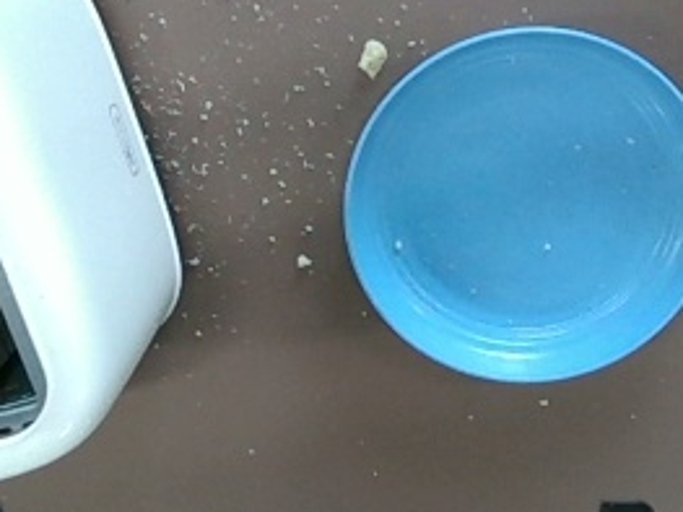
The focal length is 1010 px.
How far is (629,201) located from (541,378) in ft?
0.357

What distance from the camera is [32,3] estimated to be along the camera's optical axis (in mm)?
444

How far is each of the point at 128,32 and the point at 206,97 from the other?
0.054 meters

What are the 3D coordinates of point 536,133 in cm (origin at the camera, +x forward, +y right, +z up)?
(53.2, 10.4, 6.6)

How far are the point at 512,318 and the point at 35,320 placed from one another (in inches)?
10.68

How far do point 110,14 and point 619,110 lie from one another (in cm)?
27.4

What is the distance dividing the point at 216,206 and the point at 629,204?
0.226m

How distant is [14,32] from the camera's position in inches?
16.34

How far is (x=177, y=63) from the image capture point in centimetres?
53.5

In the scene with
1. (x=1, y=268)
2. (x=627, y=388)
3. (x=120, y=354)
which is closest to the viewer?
(x=1, y=268)

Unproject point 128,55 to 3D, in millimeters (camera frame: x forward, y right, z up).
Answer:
(535, -114, 108)

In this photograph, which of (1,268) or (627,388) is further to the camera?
(627,388)

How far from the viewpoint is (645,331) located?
0.554m

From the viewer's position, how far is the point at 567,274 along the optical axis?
56.2cm

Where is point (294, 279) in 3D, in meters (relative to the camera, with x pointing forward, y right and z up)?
(0.576, -0.026, -0.012)

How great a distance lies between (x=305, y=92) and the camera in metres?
0.538

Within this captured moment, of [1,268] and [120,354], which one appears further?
[120,354]

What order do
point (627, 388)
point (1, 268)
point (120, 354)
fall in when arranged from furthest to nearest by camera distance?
point (627, 388) → point (120, 354) → point (1, 268)

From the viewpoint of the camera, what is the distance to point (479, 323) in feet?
1.876

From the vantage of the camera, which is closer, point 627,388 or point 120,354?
point 120,354

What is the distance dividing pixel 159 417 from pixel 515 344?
213 millimetres

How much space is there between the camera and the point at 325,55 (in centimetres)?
53.1

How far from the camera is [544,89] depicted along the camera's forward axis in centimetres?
52.1
